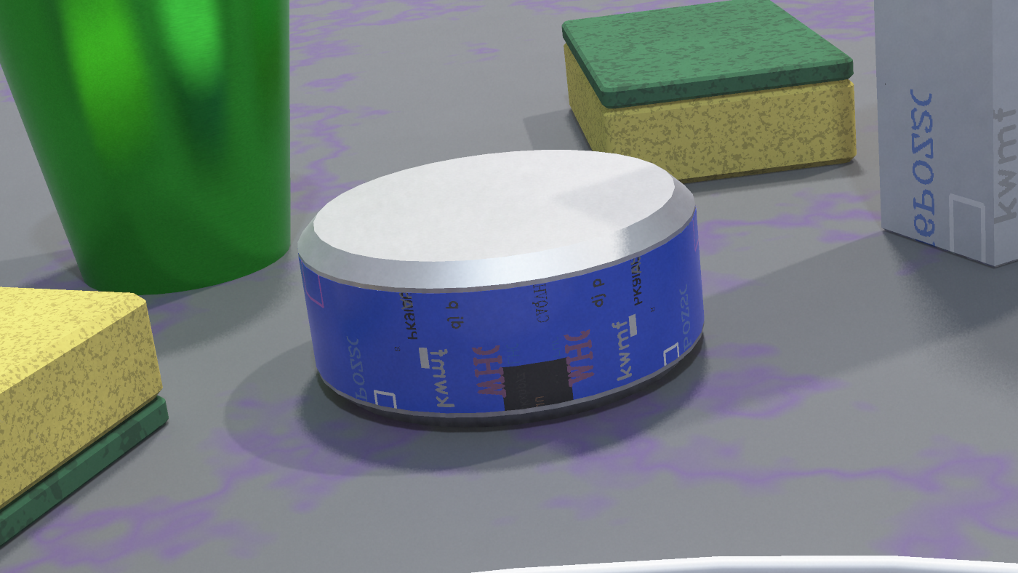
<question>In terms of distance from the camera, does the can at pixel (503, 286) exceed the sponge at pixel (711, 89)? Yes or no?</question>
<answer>no</answer>
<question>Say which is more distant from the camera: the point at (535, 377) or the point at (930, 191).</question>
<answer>the point at (930, 191)</answer>
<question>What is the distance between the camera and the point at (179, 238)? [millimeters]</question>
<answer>412 mm</answer>
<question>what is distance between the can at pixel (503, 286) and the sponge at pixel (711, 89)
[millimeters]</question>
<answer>166 mm</answer>
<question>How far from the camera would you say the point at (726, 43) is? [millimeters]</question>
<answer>488 mm</answer>
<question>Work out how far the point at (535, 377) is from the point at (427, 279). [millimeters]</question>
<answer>28 mm</answer>
